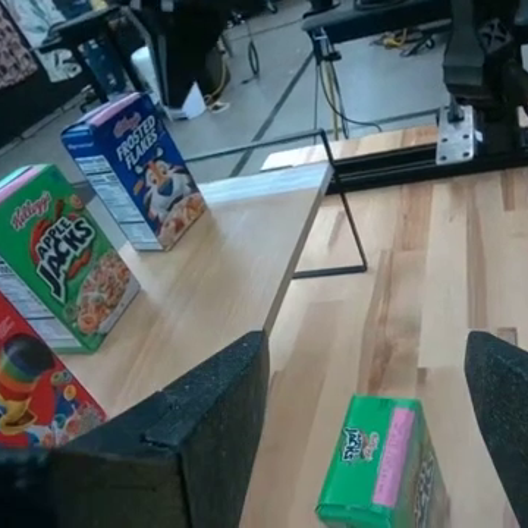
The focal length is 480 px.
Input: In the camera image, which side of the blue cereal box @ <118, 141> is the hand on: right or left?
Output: right
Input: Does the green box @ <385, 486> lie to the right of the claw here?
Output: yes
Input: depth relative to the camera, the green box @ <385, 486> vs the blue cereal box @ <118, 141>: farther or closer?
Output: closer
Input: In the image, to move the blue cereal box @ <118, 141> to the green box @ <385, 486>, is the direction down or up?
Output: down
